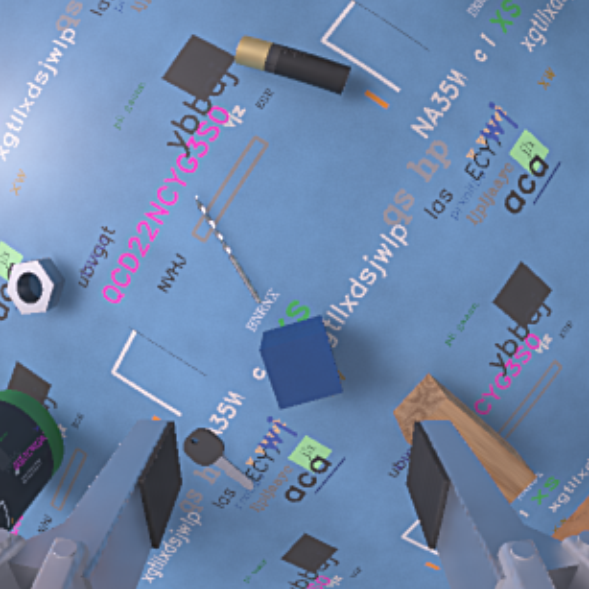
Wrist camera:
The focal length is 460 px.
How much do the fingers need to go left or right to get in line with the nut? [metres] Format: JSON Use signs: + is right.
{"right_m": -0.14}
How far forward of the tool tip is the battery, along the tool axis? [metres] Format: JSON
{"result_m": 0.09}
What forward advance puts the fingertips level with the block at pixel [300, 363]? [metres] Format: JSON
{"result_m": 0.07}
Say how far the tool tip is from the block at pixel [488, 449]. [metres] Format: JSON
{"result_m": 0.13}
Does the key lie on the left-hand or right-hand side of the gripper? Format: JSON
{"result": "left"}
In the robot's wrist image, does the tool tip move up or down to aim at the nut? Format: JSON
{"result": "up"}
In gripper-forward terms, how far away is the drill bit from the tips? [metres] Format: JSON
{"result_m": 0.10}
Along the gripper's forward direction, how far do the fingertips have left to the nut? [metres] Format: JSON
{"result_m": 0.10}
